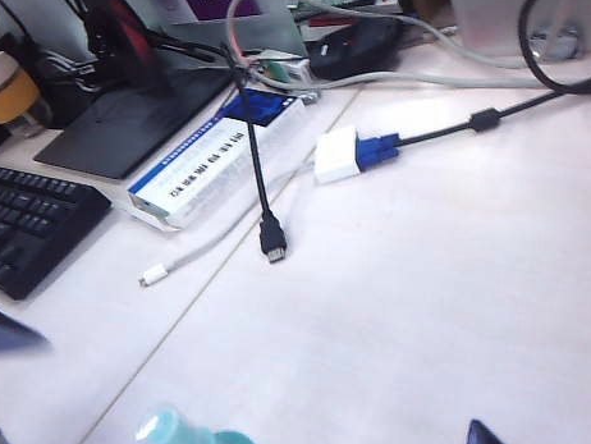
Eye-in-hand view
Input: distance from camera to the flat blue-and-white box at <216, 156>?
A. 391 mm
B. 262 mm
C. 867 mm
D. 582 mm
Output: D
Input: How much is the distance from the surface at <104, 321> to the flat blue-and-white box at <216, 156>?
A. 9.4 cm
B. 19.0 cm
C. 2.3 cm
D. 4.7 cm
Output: B
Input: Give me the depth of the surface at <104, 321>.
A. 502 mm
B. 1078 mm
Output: A
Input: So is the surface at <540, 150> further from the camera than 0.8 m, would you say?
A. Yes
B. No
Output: B
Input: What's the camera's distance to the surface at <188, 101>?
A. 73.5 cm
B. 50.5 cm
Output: A
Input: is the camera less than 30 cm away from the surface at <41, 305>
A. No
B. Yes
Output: A
